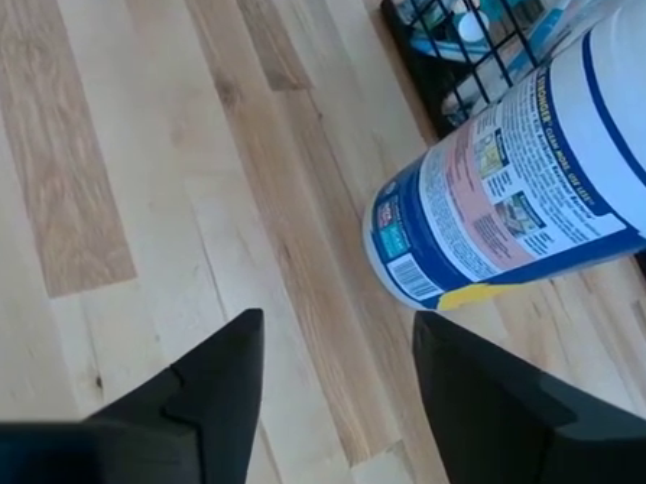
**Compute the depth of point (325, 88) in camera coordinates.
(1) 22.6 cm (2) 37.9 cm**
(2)

**Can you tell how far point (447, 10) is from the camera?
(1) 25.4 cm (2) 16.3 cm (3) 10.5 cm (4) 39.5 cm**
(4)

**Where along the depth axis is point (208, 65), counting from the camera?
(1) 157.6 cm (2) 33.2 cm (3) 55.8 cm (4) 93.8 cm**
(2)

**Could you estimate how far point (143, 268) is from the camera?
(1) 26.2 cm (2) 14.0 cm**
(1)

**the depth at point (231, 263)?
(1) 29.0 cm (2) 14.7 cm**
(1)

**the depth at point (94, 75)?
(1) 59.4 cm (2) 28.7 cm (3) 254.9 cm (4) 123.1 cm**
(2)

**is point (645, 343) closer than 90 cm to the camera
(1) No (2) Yes**
(2)

